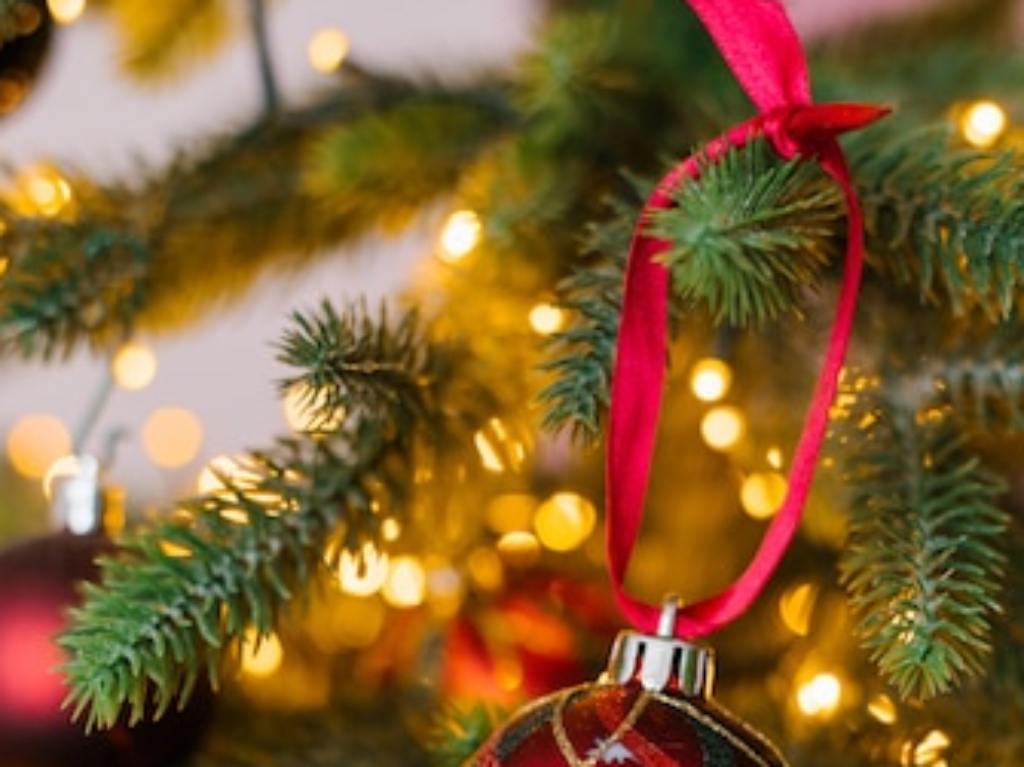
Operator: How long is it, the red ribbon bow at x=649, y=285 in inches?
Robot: 3.9
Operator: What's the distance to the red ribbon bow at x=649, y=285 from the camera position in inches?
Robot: 16.1
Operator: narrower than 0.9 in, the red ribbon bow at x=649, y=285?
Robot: Nope
